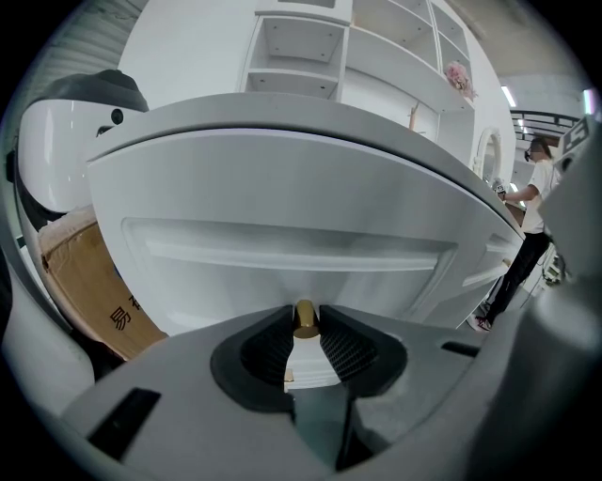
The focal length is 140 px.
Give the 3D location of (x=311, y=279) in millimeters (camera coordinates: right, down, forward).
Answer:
(7, 30, 102)

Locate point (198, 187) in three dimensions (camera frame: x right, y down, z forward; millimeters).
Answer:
(-60, -30, 69)

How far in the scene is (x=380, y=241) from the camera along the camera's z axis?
0.096 meters

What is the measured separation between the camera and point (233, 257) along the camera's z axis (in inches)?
3.64

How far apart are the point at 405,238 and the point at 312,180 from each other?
0.275ft

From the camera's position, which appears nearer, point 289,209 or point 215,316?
point 289,209

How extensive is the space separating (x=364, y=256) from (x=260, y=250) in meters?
0.075

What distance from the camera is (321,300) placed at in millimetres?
109

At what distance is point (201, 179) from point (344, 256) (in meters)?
0.103

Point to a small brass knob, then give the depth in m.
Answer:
(304, 319), 0.096 m

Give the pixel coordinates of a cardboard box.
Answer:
(95, 291)

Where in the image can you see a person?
[536,207]

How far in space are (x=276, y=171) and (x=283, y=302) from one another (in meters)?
0.096

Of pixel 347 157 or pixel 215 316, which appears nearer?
pixel 347 157

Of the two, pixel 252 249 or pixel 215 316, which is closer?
pixel 252 249

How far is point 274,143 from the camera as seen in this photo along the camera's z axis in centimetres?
6.3

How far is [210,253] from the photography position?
0.295ft

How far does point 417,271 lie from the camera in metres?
0.114

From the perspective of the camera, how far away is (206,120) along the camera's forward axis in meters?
0.057

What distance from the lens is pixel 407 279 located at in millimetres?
114
